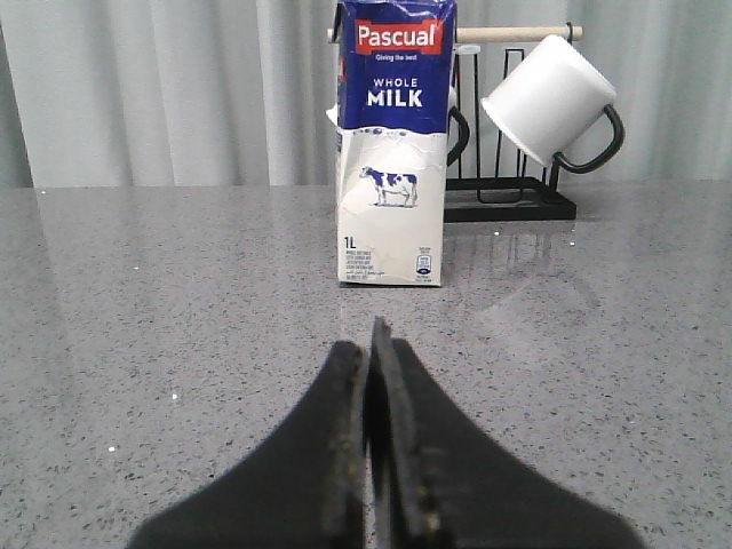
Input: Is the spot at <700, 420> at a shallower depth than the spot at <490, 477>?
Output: nope
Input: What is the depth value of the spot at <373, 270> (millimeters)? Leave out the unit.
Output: 401
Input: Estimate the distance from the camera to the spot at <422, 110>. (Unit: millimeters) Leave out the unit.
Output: 361
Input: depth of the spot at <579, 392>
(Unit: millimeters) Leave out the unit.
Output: 286
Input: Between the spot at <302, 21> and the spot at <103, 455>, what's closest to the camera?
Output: spot at <103, 455>
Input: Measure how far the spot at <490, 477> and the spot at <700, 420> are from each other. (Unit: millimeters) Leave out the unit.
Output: 244
